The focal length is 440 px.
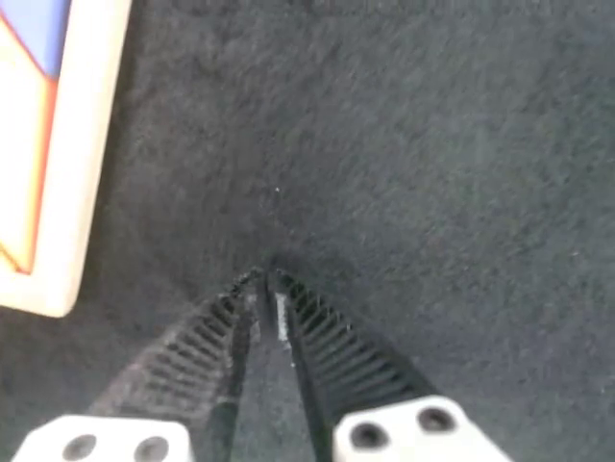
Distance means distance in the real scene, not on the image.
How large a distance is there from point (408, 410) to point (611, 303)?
0.089 meters

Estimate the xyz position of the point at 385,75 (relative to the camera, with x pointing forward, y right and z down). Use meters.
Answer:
(0.113, 0.022, -0.038)

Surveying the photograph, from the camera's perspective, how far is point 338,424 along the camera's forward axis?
77 millimetres

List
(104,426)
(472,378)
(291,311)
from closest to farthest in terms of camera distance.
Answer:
(104,426)
(291,311)
(472,378)

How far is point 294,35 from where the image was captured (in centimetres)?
11.0

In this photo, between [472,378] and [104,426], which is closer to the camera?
[104,426]

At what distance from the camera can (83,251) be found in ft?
0.379

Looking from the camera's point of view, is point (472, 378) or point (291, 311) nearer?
point (291, 311)

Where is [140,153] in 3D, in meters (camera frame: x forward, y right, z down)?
(0.115, -0.042, -0.019)

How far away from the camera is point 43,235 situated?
0.113m

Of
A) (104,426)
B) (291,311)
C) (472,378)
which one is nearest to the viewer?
(104,426)

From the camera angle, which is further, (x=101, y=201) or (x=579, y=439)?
(x=579, y=439)

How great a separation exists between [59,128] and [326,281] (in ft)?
0.260

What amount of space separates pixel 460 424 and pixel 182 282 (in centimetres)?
8.0

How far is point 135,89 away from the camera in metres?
0.111

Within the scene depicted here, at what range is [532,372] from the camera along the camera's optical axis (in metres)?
0.134

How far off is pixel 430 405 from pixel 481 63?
0.278 feet

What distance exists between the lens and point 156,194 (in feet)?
0.386

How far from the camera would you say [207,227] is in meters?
0.120

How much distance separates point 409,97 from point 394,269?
4.7 cm

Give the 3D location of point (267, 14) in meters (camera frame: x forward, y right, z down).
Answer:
(0.109, -0.009, -0.052)

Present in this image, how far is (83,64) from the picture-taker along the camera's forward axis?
0.105m
